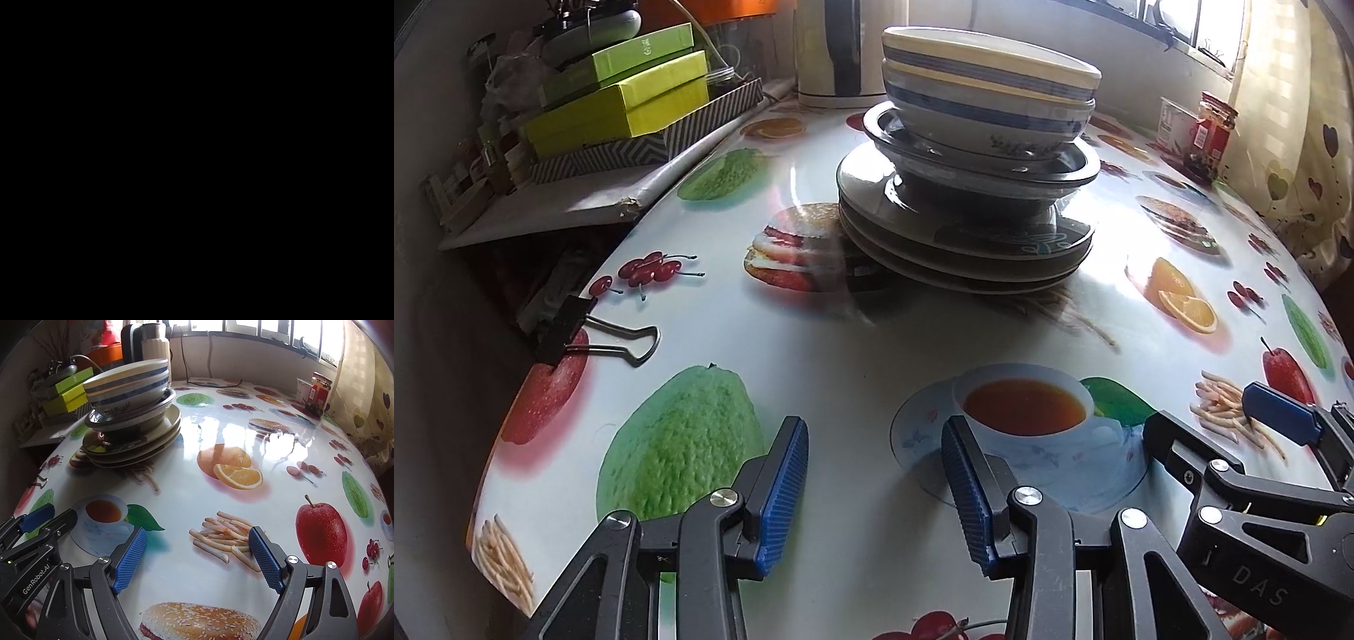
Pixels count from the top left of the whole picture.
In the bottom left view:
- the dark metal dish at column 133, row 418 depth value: 5.3 in
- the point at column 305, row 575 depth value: 2.1 in
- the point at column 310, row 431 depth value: 9.5 in
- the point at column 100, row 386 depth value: 4.1 in
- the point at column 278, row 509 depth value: 5.3 in
